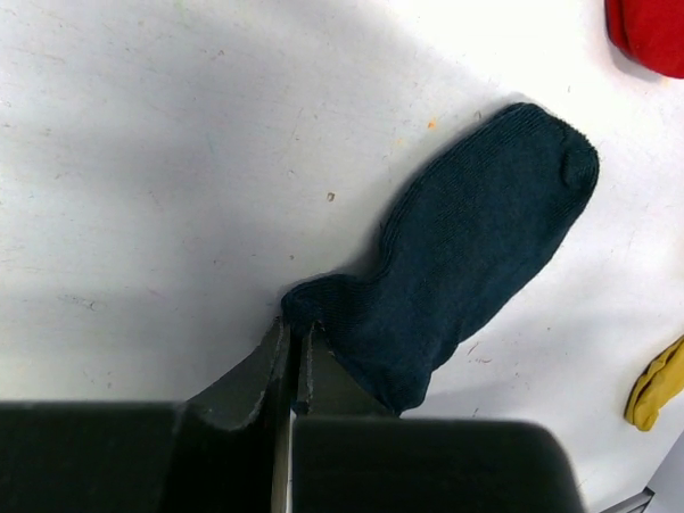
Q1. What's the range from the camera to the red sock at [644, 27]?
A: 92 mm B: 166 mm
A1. B

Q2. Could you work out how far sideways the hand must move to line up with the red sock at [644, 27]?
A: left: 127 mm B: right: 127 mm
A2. B

